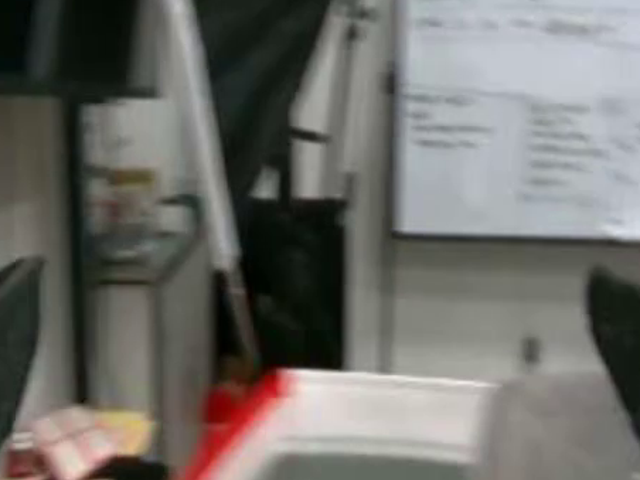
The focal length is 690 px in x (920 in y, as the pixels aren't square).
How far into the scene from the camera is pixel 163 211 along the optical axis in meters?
2.297

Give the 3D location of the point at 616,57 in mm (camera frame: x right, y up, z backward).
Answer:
(1020, 471, -2493)

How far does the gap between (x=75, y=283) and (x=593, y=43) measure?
1.895 m

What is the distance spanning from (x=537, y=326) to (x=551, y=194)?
50.8cm

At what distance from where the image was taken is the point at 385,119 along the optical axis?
2667 mm

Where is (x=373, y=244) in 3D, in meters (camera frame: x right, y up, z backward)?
(0.202, -0.020, -2.727)

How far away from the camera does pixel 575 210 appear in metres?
2.575

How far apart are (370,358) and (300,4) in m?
1.647

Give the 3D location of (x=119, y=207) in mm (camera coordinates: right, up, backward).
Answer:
(-608, 70, -2044)

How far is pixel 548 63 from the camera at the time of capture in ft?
8.158

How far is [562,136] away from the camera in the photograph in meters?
2.527

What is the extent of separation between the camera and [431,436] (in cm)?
34.0

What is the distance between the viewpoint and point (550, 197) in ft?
8.409

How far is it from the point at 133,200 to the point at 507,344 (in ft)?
5.264

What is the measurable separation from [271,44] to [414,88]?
1.270 metres

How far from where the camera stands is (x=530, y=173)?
2546mm

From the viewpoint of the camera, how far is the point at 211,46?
1.188m

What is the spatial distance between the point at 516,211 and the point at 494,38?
470mm
